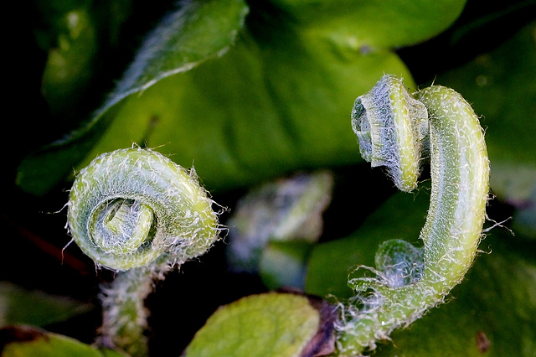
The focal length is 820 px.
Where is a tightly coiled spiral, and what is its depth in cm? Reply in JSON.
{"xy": [139, 211], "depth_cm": 7.6}
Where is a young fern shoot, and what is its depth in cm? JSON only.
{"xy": [446, 216], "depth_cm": 7.5}
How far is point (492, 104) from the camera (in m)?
0.106
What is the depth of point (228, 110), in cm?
11.1
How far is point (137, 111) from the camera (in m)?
0.109
